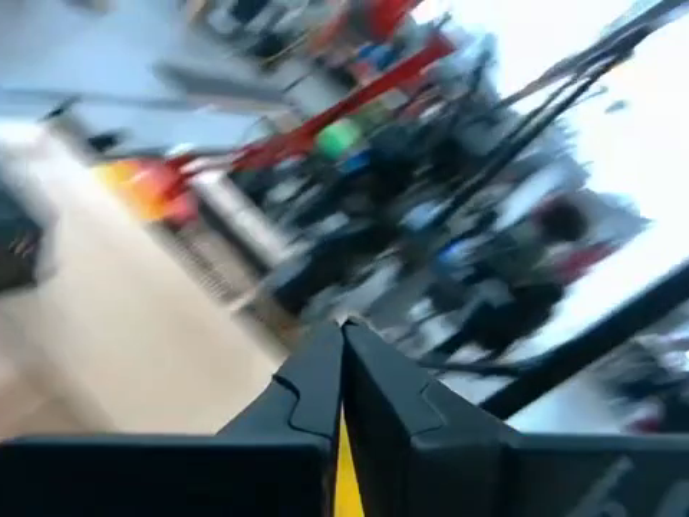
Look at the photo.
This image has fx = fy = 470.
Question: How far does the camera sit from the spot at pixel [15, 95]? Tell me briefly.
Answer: Somewhere near 2.11 m.

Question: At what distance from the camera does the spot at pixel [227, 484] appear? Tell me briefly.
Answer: About 0.03 m from the camera.

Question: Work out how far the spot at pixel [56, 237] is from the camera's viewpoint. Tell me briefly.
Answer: Somewhere near 0.36 m.

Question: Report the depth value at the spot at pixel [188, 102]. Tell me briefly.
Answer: Somewhere near 3.56 m.

